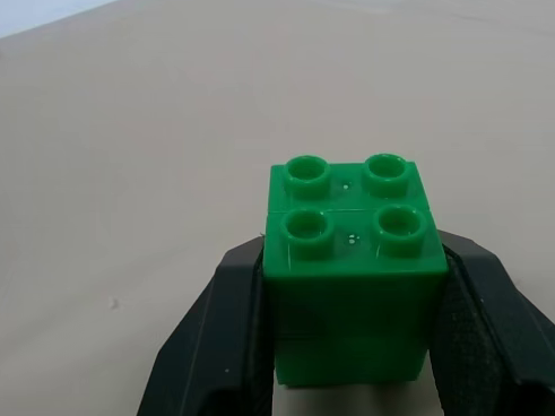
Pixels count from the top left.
Input: Which one is less deep in the scene, point 315,188 or point 46,334?
Output: point 315,188
Input: What's the camera's distance to point 372,308? Measure in centimetres. Digits only.
Output: 7.8
Input: What depth does the camera see point 287,296 at? Measure in centimetres. Digits only.
Output: 7.8
